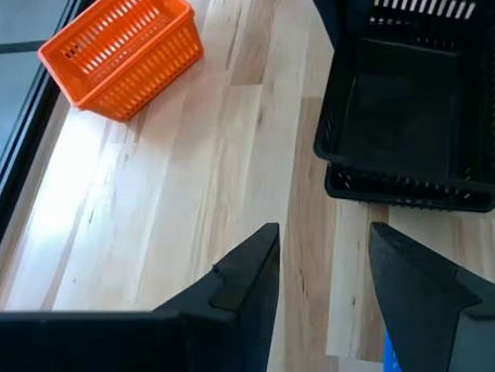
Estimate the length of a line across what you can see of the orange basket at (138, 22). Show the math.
Physical size ≈ 12.5 cm
Opposite edges: (91, 6), (160, 90)
Size in pixels = √((160 − 91)² + (90 − 6)²) = 109 px
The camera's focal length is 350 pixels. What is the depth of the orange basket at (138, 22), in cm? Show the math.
Distance from the camera = focal length × physical size / size in pixels = 350 × 12.5 / 109 = 40.1 cm
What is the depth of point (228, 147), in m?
0.36
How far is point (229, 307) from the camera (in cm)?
5.8
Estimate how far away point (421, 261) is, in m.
0.08
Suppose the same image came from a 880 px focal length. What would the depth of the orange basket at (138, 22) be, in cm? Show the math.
Distance from the camera = focal length × physical size / size in pixels = 880 × 12.5 / 109 = 100.9 cm
